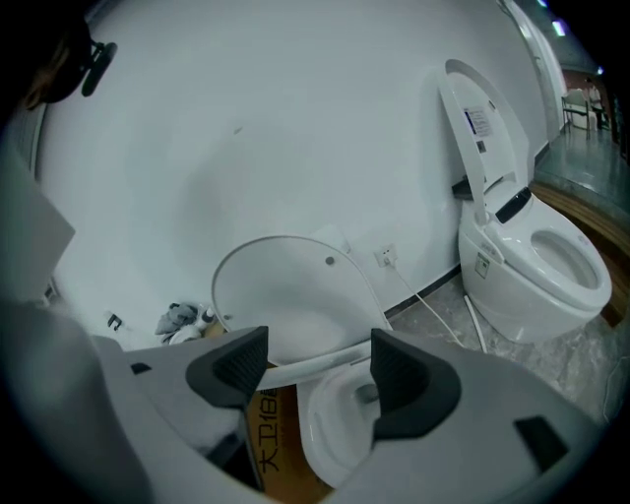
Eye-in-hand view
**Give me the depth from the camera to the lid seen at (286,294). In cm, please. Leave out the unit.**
28

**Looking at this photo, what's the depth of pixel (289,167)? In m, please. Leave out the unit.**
0.37

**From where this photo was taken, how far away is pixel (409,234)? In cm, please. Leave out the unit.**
52

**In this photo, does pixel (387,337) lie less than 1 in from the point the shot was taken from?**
no

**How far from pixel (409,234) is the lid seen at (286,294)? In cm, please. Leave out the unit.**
50

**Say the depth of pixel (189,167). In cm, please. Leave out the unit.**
31

